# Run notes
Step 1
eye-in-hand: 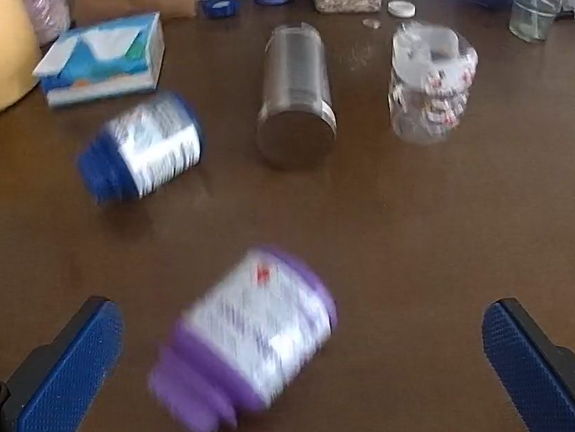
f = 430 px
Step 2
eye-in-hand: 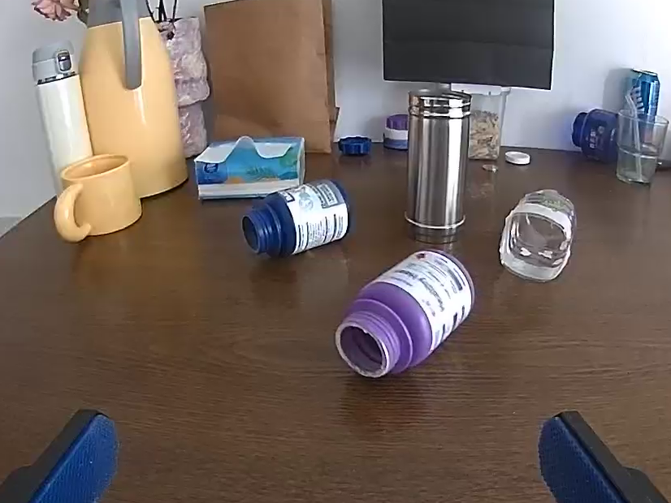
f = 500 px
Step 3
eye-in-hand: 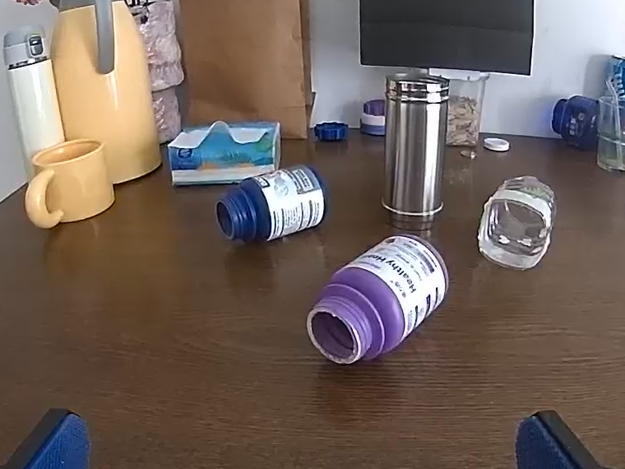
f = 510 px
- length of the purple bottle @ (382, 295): 107 mm
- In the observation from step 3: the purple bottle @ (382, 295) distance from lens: 311 mm
